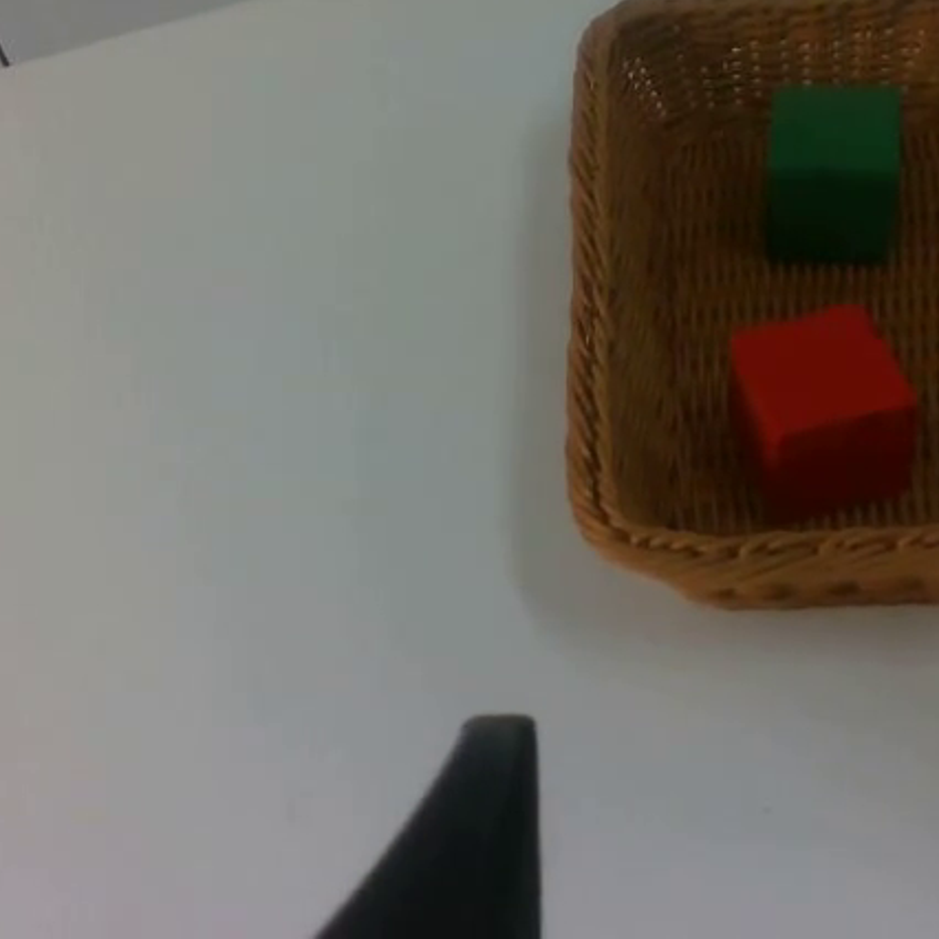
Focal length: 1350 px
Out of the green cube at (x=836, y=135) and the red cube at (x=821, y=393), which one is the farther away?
I think the green cube.

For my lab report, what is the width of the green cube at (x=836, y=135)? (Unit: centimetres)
Approximately 4.8 cm.

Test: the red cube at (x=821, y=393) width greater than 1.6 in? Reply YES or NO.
YES

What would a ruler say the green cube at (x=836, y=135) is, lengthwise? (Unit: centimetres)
Around 6.8 cm long.

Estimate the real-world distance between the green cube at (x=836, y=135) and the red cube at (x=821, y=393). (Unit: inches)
Estimated: 5.1 in.

